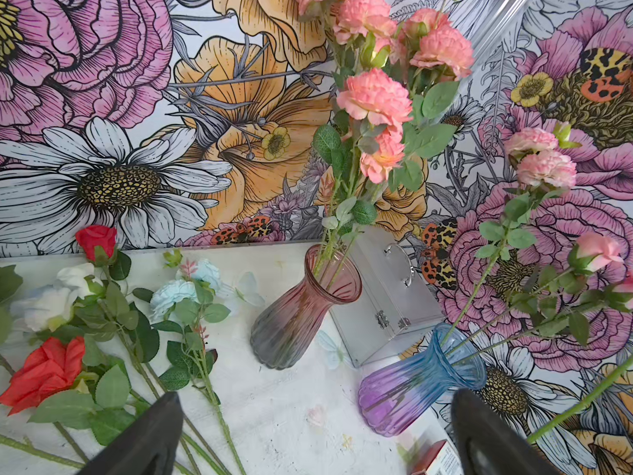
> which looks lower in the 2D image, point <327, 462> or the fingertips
point <327, 462>
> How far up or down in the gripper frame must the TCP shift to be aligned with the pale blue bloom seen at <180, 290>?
down: 17.9 cm
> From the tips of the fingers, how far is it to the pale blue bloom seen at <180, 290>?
42.2 cm
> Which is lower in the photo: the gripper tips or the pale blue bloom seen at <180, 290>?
the gripper tips
